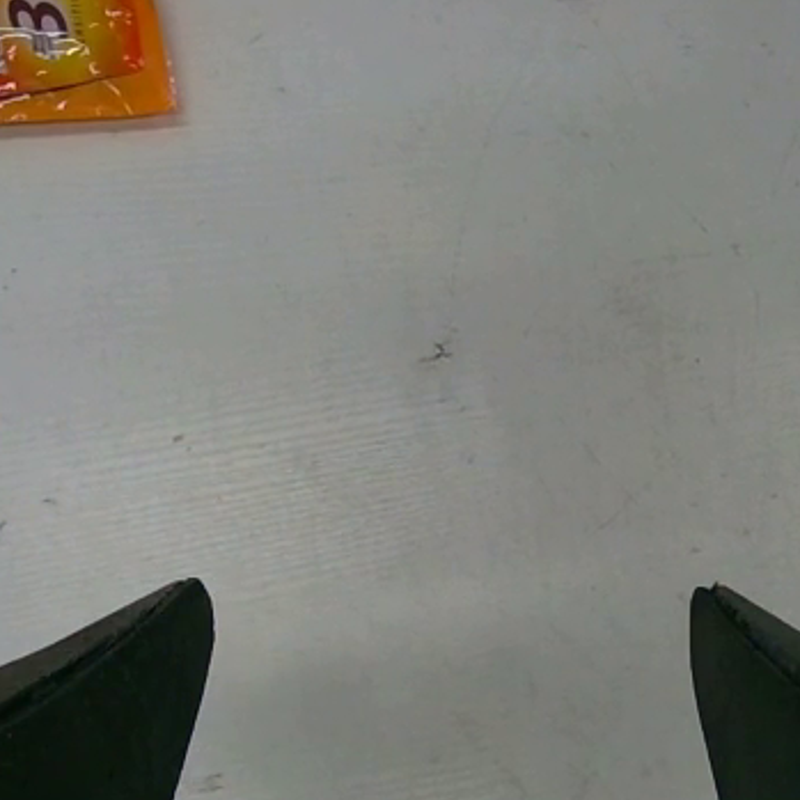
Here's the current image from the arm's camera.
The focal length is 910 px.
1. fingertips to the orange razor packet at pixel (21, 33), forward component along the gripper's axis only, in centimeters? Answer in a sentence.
I'd say 25.6 centimeters.
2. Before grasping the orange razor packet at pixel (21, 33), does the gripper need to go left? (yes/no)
Yes.
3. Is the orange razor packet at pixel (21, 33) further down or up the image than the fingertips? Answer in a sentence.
The orange razor packet at pixel (21, 33) is further up in the image.
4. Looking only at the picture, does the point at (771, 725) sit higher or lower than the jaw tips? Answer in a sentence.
The point at (771, 725) is lower in the picture.
